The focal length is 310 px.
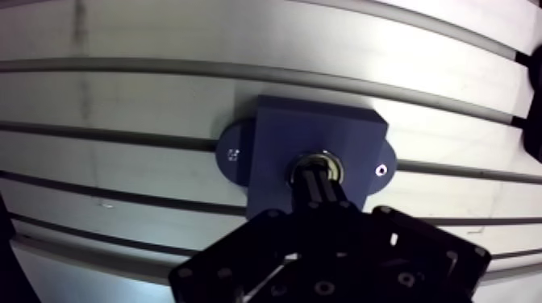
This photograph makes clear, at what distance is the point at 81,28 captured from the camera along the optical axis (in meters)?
0.162

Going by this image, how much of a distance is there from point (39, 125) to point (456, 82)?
30.9 cm

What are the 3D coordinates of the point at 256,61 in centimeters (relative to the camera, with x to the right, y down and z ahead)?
(-0.2, -5.4, 17.3)

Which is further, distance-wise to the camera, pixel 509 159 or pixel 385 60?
pixel 509 159

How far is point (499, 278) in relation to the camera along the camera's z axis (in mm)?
263

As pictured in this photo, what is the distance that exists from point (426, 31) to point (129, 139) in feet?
0.683

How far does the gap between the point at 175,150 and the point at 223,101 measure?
47 millimetres

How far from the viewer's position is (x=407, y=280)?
0.260 ft

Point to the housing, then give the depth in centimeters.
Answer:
[314, 127], 16.6 centimeters

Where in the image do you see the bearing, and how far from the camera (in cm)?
(317, 155), 17.2 cm

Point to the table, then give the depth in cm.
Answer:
[121,97], 18.3 cm

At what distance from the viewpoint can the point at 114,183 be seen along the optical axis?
0.213 m

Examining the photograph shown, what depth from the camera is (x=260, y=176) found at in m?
0.180

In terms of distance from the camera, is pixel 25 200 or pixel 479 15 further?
pixel 25 200

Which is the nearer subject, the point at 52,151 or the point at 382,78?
the point at 382,78

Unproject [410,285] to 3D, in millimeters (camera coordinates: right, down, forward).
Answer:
(44, 38, 77)

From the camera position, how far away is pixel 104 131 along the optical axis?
0.201m

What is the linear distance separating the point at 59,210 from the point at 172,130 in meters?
0.141

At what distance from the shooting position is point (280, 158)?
174 mm

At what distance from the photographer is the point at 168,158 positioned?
20.3cm
